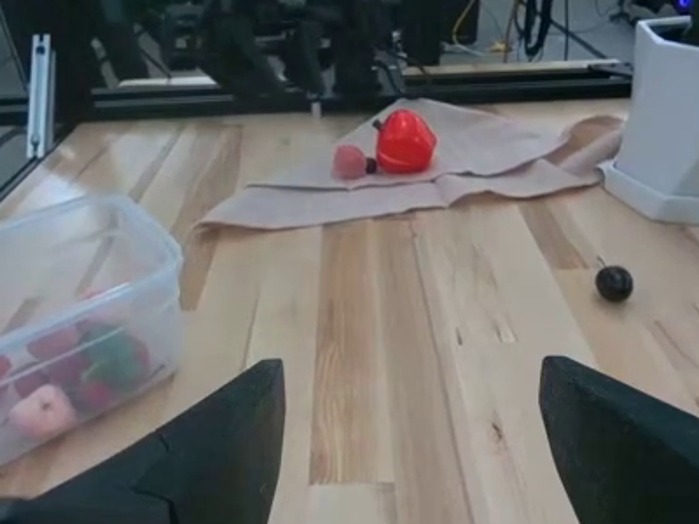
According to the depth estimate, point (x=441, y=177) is fifty-six centimetres from the camera.
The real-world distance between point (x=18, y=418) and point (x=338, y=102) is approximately fifty-seven centimetres.
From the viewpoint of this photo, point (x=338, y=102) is seventy-five centimetres away.
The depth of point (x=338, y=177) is fifty-seven centimetres.
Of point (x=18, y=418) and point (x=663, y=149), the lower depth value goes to point (x=18, y=418).
